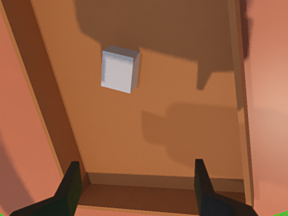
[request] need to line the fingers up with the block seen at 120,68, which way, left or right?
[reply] Hmm, left.
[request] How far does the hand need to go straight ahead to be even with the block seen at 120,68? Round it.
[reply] 0.06 metres from the fingertips.
